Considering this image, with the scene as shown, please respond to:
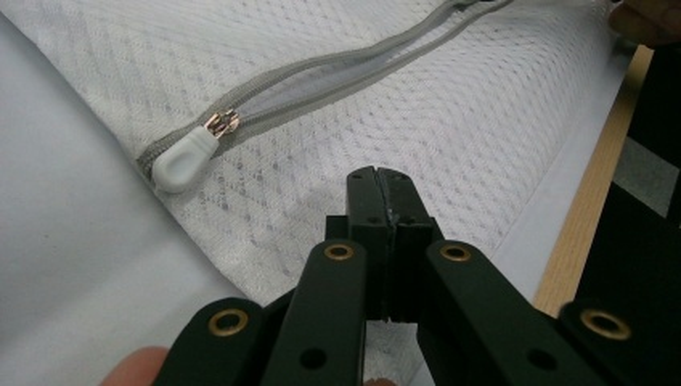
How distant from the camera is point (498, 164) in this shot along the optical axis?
0.450 ft

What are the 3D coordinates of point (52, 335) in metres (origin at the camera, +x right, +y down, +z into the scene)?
(-0.066, 0.033, 0.080)

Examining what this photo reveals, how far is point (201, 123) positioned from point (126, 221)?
36 mm

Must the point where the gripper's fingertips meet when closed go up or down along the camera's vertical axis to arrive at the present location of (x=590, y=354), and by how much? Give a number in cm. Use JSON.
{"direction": "down", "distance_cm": 2.2}

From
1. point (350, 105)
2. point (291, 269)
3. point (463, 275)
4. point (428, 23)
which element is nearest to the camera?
point (463, 275)

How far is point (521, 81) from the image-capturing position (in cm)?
17.5

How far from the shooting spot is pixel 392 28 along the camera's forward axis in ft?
0.580

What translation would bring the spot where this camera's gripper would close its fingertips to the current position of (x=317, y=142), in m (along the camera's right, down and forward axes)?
(-0.017, -0.018, 0.000)

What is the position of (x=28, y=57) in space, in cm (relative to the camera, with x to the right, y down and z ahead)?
(-10.6, -4.6, 11.8)

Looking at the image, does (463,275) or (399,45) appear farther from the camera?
(399,45)

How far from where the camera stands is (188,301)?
90mm

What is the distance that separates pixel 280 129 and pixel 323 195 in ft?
0.079

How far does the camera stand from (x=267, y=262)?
0.283 feet

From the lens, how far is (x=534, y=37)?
0.659 ft

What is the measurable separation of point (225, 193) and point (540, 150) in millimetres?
143

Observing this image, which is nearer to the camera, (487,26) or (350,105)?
(350,105)

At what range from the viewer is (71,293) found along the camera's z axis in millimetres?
85

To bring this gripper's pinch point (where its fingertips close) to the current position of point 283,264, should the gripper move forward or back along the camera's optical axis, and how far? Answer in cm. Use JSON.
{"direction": "back", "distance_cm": 2.4}

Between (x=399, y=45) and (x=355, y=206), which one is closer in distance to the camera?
(x=355, y=206)

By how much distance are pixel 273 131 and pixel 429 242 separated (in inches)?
2.20

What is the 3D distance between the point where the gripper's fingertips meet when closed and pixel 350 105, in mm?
41

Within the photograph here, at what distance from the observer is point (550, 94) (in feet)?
0.593

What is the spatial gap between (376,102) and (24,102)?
0.120 meters

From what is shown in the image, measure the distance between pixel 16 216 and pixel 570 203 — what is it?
0.668 feet

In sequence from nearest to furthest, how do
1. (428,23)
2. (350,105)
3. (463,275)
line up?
(463,275), (350,105), (428,23)

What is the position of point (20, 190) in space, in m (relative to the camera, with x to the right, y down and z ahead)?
(-0.089, -0.001, 0.096)

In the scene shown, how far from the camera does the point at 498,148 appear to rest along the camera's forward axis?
0.472 feet
